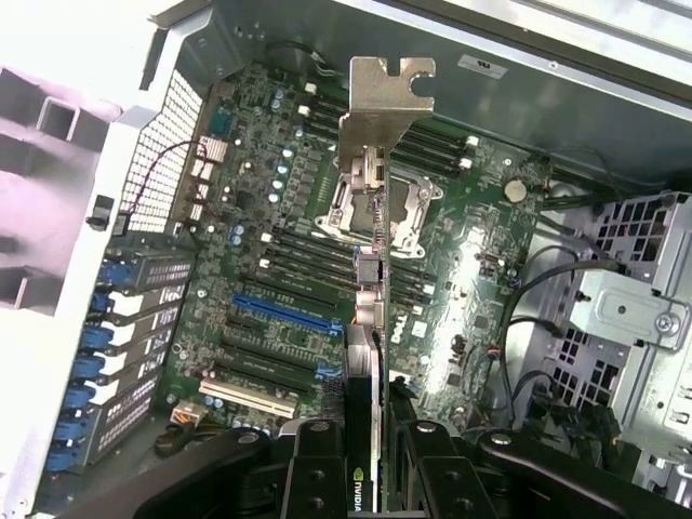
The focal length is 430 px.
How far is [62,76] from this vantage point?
390 millimetres

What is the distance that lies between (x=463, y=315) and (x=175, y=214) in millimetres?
265

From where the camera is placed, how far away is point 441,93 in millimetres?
329

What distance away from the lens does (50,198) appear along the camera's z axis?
389 millimetres

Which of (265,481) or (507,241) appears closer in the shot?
(265,481)

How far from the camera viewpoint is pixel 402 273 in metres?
0.38

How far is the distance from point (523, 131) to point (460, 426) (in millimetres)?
266

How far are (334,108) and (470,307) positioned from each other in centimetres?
21.6

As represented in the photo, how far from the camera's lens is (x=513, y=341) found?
40.0cm

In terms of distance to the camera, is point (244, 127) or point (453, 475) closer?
point (453, 475)

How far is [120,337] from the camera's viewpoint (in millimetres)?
277

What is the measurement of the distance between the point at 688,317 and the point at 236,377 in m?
0.36

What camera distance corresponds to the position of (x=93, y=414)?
27.4cm

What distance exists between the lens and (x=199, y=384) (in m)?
0.38

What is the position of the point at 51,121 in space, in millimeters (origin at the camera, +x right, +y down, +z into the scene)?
(-246, -120, 353)

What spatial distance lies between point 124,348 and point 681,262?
1.325 feet

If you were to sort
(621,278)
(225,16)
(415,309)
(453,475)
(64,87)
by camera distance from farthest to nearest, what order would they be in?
(64,87) → (415,309) → (621,278) → (225,16) → (453,475)

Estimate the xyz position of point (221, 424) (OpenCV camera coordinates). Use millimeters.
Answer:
(-112, 145, 385)

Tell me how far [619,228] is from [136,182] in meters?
0.38

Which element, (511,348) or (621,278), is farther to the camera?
(511,348)

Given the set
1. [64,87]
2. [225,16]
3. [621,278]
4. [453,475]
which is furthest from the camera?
[64,87]

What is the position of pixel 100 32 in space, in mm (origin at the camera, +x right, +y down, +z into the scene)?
(-227, -215, 390)

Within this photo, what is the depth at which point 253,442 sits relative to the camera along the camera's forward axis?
0.10m
